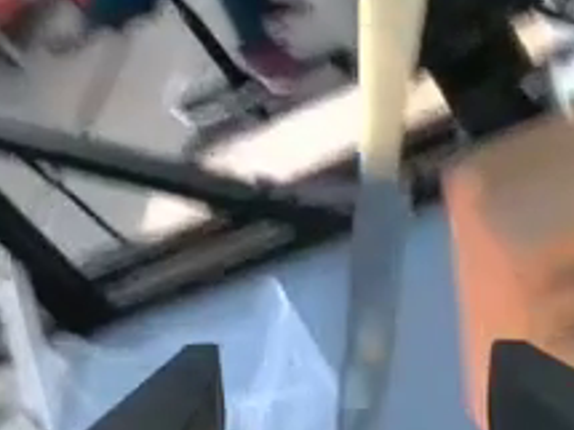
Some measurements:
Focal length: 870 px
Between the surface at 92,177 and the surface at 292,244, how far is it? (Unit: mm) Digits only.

148

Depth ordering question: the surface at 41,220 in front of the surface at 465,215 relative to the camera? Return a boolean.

false

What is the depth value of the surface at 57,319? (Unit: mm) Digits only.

670

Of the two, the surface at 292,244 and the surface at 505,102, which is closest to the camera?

surface at 505,102

